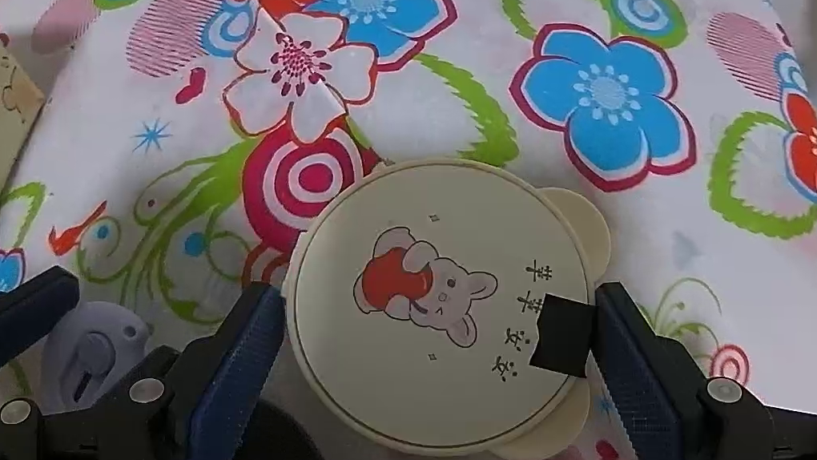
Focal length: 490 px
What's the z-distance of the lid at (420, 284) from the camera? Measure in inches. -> 4.4 inches.
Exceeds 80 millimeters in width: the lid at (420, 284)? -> No.
